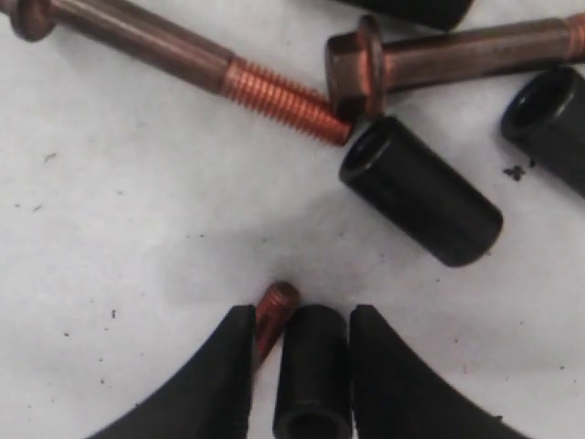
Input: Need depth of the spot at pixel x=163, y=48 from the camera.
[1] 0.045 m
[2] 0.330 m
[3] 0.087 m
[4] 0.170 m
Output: 3
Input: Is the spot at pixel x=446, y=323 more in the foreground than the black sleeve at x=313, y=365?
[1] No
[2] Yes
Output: 1
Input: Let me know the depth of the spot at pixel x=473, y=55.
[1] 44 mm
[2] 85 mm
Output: 2
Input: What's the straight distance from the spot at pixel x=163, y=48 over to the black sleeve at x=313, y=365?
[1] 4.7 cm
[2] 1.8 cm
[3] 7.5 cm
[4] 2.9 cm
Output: 3
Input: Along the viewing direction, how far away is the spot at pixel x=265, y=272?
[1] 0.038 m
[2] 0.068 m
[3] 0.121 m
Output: 3
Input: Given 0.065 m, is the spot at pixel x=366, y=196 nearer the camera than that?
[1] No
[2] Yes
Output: 1
